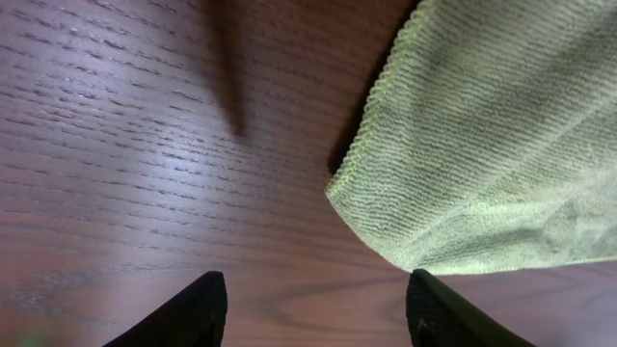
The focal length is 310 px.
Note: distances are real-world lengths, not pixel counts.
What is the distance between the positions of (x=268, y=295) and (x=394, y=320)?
0.387ft

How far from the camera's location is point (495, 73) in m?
0.115

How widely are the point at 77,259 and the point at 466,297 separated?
25.4cm

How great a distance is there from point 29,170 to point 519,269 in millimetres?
285

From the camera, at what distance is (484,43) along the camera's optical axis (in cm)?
10.6

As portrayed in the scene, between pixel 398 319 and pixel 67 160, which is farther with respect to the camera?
pixel 398 319

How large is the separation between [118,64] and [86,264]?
9.6 cm

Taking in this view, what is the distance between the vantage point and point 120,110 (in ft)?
0.315

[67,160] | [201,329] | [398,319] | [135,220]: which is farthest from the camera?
[398,319]

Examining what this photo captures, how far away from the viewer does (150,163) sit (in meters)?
0.110

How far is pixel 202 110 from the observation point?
0.333 ft

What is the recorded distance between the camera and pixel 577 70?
0.122 metres

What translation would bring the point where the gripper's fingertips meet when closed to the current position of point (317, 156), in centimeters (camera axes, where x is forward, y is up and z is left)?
(2.8, 4.1, -0.4)

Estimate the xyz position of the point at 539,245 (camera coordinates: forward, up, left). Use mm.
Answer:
(210, -48, -155)

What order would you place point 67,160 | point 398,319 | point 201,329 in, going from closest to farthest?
point 201,329 → point 67,160 → point 398,319

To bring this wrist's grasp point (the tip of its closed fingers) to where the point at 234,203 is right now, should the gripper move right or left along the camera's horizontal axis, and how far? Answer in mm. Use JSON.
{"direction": "left", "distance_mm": 31}

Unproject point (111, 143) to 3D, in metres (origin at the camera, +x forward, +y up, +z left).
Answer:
(0.102, 0.010, 0.065)

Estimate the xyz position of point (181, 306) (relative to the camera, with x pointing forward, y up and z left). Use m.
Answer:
(0.070, -0.030, 0.029)

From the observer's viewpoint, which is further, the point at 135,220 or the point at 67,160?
the point at 135,220

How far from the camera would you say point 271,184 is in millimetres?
128

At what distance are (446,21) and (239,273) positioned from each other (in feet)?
0.469

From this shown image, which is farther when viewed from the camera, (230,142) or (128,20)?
(230,142)

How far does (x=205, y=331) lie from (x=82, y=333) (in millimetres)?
137

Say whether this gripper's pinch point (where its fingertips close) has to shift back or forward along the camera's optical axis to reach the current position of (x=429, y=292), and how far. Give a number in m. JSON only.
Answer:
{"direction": "back", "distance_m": 0.018}

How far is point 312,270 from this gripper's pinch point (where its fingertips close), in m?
0.081

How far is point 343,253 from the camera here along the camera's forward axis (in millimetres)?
171

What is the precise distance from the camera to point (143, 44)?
8.5 centimetres
